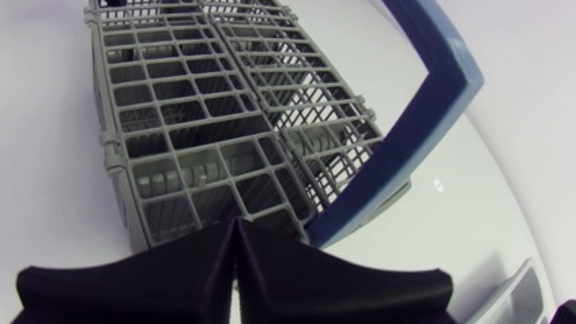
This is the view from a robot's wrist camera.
Is pixel (485, 195) nearer to the camera than pixel (87, 255), or the other way round? Answer: The closer one is pixel (87, 255).
Which is nearer in depth, pixel (161, 215) or pixel (135, 51)? Answer: Pixel (161, 215) is the nearer one.
Pixel (150, 40) from pixel (379, 165), distance? Answer: It comes to 5.5 inches.
How far does the camera sit from pixel (379, 165)? Answer: Pixel (379, 165) sits about 3.6 inches away.
Work out how far pixel (150, 40) is from the camera's viewpoint. Answer: It's about 6.0 inches away.
Find the depth of pixel (403, 89). Answer: I'd estimate 19.6 inches.
